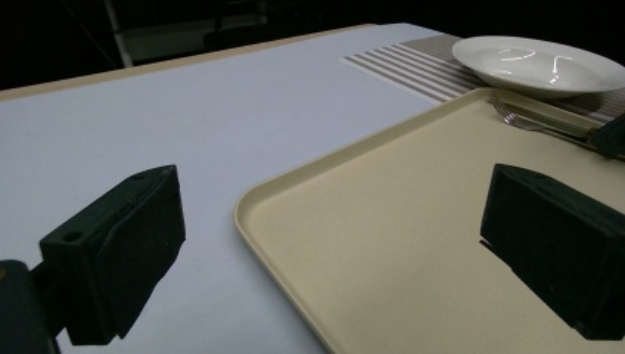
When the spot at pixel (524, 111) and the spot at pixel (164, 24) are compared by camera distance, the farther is the spot at pixel (164, 24).
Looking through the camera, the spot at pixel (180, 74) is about 0.456 m away.
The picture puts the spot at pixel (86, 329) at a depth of 0.061 m.
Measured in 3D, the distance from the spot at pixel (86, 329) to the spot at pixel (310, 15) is 1.573 m.
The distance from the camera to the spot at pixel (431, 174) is 0.285 m.
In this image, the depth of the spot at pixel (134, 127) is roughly 0.343 m.
